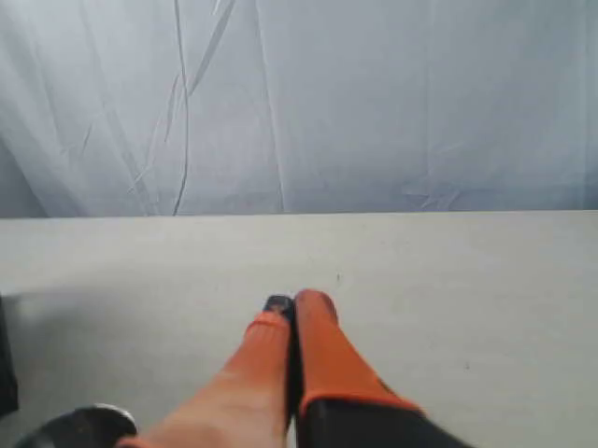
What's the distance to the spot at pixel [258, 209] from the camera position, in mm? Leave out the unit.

787

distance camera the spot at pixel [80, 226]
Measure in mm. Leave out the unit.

776

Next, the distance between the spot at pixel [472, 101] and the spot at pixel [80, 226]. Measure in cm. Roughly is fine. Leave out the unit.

64

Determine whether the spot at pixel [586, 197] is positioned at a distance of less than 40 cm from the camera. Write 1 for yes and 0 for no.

0

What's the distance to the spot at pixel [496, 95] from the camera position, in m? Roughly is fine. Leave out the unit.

0.62

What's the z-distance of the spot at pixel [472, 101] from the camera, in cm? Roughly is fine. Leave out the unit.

63

